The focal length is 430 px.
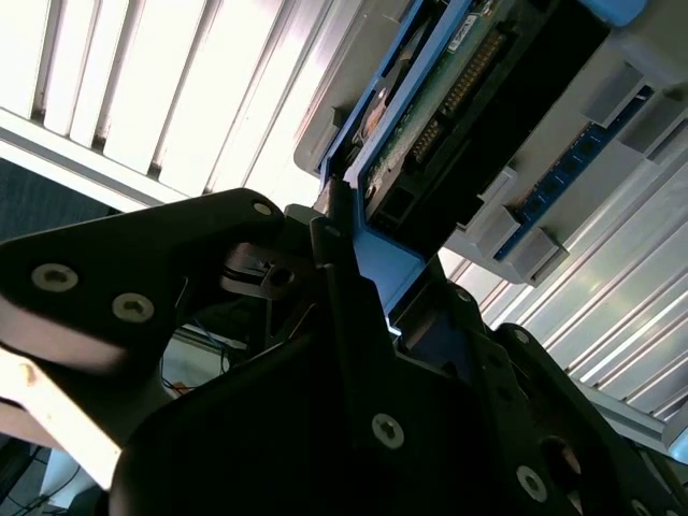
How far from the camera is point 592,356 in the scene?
387 millimetres

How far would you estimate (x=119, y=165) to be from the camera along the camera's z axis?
0.298 m

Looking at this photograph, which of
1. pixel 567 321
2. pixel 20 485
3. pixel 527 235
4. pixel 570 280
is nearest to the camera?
pixel 527 235

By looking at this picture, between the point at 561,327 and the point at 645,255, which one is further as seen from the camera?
the point at 561,327

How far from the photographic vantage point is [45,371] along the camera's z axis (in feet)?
0.209

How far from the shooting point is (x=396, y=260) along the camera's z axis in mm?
124

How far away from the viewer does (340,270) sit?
0.317ft

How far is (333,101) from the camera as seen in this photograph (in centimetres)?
26.9

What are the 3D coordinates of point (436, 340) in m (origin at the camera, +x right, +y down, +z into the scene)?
(0.025, 0.022, 0.112)

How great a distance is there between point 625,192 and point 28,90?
413mm

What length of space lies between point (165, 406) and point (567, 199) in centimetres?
30.9

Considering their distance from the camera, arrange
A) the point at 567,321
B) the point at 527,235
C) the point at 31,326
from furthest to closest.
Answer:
the point at 567,321
the point at 527,235
the point at 31,326

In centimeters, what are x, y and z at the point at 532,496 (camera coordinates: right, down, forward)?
(2.9, 3.7, 6.5)

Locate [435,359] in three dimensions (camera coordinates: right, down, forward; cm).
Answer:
(2.4, 2.7, 10.9)

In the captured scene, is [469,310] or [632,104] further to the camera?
[632,104]

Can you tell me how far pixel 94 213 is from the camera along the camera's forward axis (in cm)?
124.2

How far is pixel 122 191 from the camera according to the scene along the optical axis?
0.309 m

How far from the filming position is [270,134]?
287 mm

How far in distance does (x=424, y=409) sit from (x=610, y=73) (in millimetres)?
273

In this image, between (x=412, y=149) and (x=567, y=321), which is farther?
(x=567, y=321)

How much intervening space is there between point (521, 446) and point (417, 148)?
0.243 feet

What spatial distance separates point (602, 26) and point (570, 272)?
286mm

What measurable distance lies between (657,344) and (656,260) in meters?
0.095
